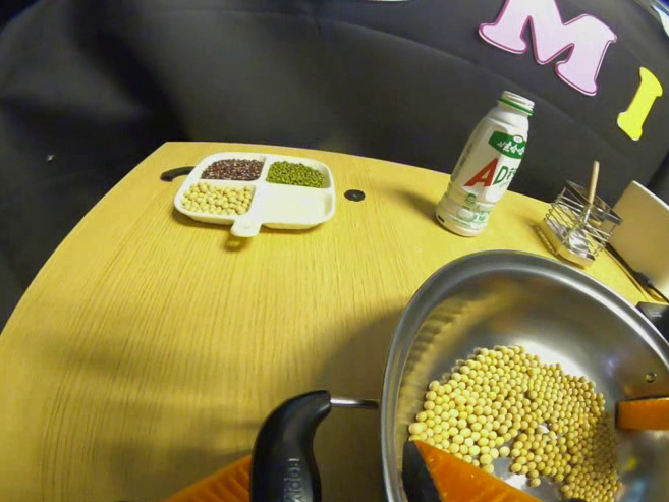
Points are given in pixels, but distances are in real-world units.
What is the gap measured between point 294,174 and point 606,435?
421 mm

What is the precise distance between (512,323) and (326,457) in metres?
0.167

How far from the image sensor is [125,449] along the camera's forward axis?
11.1 cm

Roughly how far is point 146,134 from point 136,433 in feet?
1.604

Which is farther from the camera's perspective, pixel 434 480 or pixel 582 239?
pixel 582 239

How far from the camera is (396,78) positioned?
484 millimetres

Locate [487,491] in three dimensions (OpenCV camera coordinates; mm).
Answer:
(48, 84, 67)

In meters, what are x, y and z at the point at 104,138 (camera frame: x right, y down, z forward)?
(-0.370, -0.225, 0.403)

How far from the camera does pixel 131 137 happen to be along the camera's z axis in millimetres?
423

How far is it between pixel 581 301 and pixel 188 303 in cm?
29.3

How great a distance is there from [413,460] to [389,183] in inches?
16.23

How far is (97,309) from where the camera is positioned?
0.583 feet

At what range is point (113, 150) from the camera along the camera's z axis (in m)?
0.422

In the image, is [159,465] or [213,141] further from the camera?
[213,141]

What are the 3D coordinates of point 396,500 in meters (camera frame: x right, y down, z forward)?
(0.018, 0.081, 0.067)

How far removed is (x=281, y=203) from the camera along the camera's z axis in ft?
1.008

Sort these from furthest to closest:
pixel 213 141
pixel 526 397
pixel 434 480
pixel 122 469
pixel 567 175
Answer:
1. pixel 567 175
2. pixel 213 141
3. pixel 526 397
4. pixel 122 469
5. pixel 434 480

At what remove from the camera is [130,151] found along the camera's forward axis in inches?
17.20

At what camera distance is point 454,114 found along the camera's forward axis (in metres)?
0.543

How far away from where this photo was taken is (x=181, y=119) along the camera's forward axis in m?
0.435

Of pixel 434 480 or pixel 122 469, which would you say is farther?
pixel 122 469

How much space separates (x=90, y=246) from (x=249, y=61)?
381 mm

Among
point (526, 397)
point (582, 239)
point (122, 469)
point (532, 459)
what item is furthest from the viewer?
point (582, 239)
